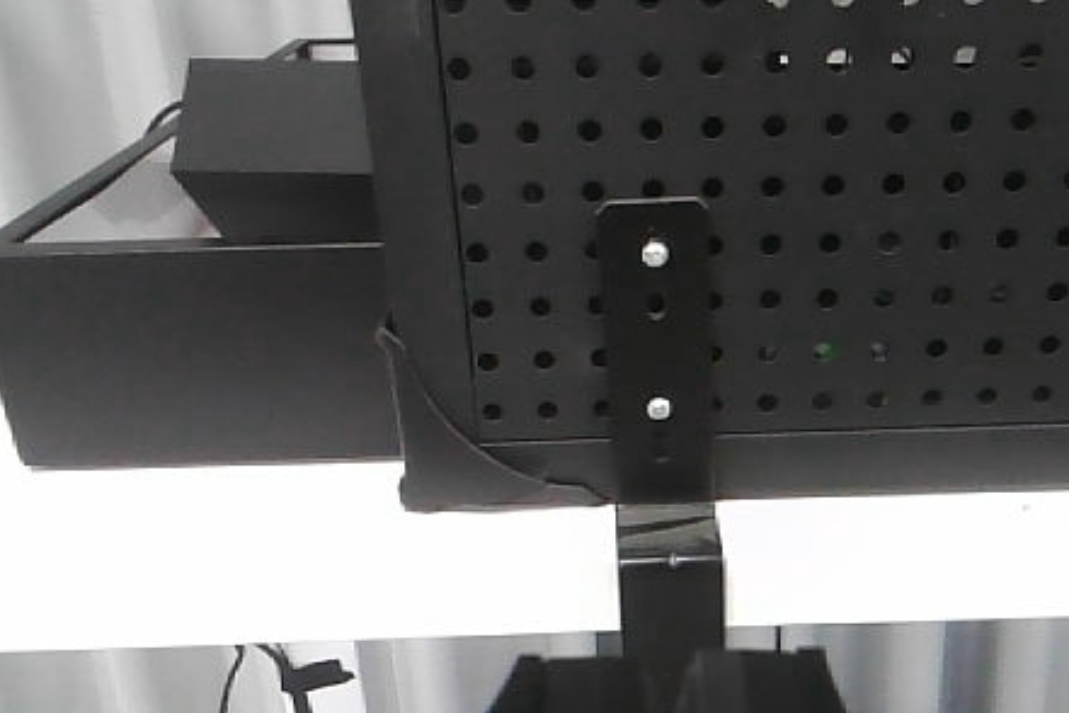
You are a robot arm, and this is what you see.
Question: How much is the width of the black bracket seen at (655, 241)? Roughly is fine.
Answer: 1 in.

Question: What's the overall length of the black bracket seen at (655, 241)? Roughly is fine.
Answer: 5 in.

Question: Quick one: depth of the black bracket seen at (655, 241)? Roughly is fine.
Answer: 13 in.

